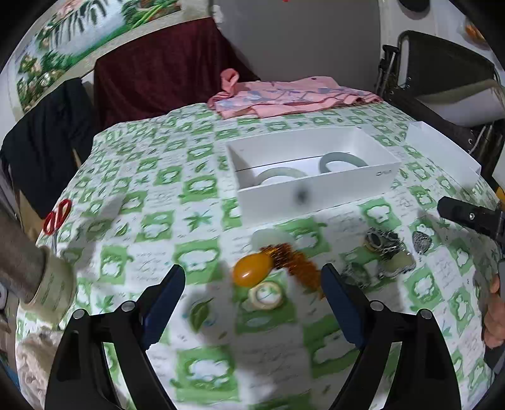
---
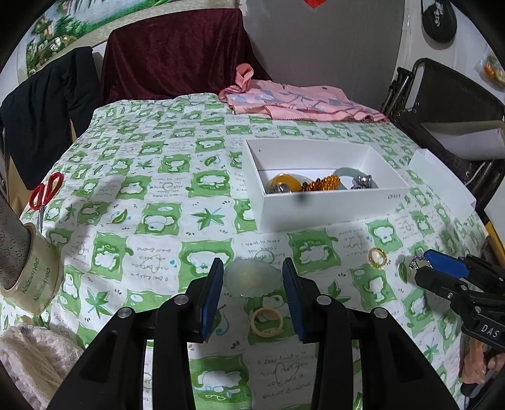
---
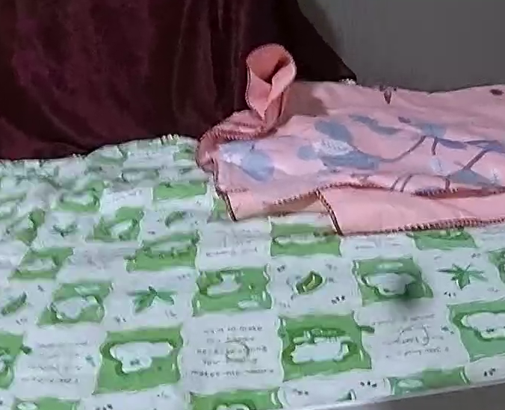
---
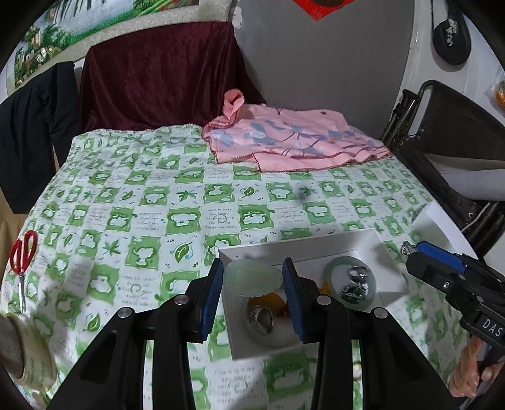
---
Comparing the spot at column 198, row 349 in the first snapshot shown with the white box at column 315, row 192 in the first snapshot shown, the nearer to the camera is the spot at column 198, row 349 in the first snapshot shown.
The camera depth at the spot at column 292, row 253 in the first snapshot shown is 0.151 metres.
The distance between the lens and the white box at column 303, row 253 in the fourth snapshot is 0.198 metres.
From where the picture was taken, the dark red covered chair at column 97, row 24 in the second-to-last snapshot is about 0.457 metres away.
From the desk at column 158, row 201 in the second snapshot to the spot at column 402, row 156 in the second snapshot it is 0.485 metres.
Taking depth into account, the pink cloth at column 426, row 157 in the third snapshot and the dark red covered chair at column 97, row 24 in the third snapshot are 0.362 metres apart.
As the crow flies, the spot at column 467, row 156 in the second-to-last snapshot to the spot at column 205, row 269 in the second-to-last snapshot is 0.259 metres.
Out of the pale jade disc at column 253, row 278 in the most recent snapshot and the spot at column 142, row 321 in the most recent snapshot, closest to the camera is the spot at column 142, row 321 in the most recent snapshot.
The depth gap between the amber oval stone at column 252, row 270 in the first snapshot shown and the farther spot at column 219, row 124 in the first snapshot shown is 0.219 metres.
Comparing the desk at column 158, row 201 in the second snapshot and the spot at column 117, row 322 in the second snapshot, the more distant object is the desk at column 158, row 201 in the second snapshot.
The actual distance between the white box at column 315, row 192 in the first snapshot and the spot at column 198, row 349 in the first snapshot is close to 0.160 metres.
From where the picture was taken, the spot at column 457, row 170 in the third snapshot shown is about 0.374 metres away.
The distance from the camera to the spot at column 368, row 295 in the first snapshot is 0.123 metres.
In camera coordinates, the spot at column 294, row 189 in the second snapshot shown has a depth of 0.197 metres.
